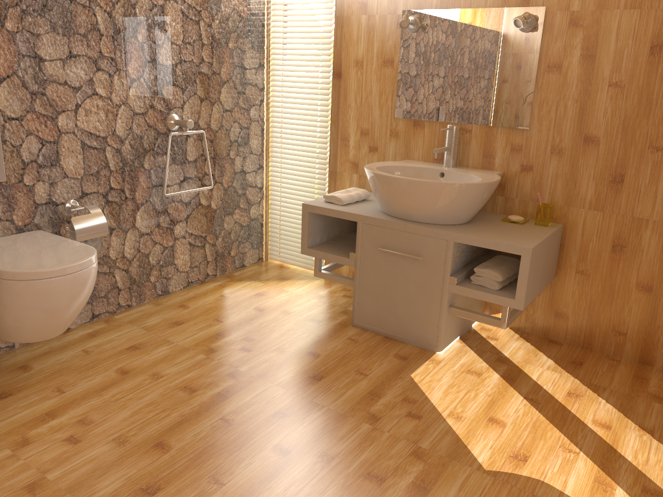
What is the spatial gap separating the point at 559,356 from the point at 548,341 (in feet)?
0.50

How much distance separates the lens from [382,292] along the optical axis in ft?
8.86

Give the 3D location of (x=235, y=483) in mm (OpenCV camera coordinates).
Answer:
(-290, 709, 1733)

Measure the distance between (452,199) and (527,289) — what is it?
482mm

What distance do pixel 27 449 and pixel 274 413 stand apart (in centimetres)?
81

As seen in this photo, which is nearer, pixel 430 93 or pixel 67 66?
pixel 67 66

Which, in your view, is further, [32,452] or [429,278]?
[429,278]

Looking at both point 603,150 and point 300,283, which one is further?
point 300,283

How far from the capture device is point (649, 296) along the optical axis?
8.23 feet

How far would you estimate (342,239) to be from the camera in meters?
3.08

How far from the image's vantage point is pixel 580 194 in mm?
2578

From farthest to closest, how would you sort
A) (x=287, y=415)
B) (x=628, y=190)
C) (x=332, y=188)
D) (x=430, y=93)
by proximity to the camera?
1. (x=332, y=188)
2. (x=430, y=93)
3. (x=628, y=190)
4. (x=287, y=415)

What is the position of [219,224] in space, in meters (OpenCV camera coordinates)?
(-0.65, -0.14, 3.32)

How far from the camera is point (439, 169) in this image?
2.79 metres

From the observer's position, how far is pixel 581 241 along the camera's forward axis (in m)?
2.62

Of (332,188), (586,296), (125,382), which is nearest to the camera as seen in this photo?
(125,382)

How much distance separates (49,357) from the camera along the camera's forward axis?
2419 mm

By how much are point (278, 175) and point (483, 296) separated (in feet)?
5.38

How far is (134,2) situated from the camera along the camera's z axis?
8.49 feet

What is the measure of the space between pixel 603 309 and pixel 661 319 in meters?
0.23

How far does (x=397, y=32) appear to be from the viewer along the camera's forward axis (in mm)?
2904

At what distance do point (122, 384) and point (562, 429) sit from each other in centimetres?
166

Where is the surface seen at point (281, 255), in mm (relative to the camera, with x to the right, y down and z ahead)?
(-322, 44, 3687)
